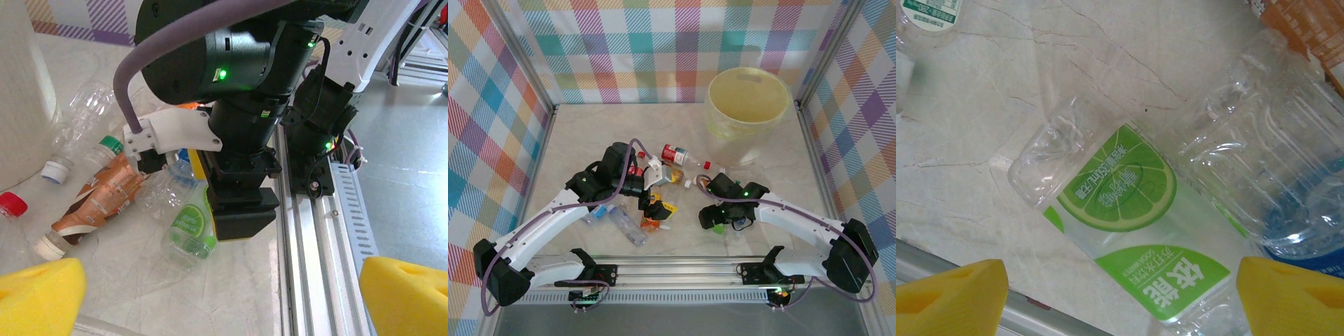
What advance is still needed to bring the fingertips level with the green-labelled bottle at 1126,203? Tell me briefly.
0.022 meters from the fingertips.
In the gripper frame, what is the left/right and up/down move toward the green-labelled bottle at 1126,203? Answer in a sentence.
Adjust 0.002 meters to the right and 0.014 meters up.
